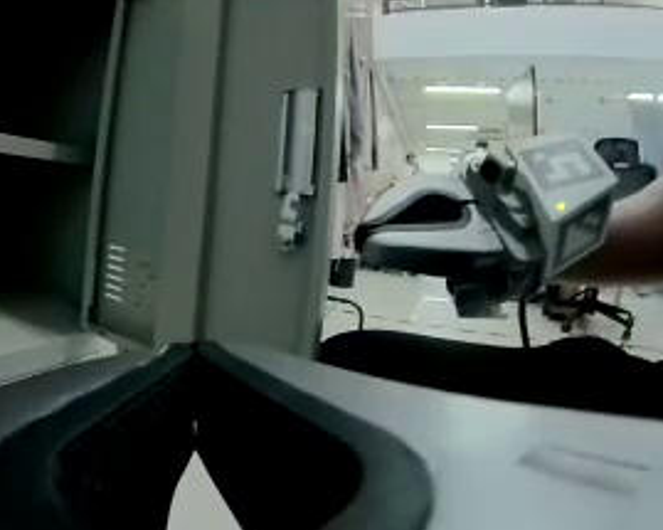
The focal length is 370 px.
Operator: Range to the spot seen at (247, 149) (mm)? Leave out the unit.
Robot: 317
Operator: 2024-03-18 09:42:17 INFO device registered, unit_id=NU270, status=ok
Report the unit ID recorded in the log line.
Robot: NU270
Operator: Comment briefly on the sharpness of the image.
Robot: Rather soft and slightly blurry
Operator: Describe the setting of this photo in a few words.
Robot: A bright indoor room, beside an open cabinet
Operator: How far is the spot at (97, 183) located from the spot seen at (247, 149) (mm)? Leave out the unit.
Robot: 189
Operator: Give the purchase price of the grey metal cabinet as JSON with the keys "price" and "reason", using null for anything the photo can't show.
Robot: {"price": null, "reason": "The photo doesn't show what the cabinet cost."}
